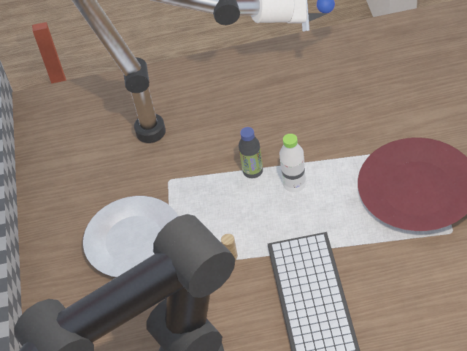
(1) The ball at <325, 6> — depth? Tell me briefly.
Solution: That's 2.10 metres.
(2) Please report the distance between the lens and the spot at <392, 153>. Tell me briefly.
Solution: About 2.20 metres.
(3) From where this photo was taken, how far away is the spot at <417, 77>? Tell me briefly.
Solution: Roughly 2.36 metres from the viewpoint.
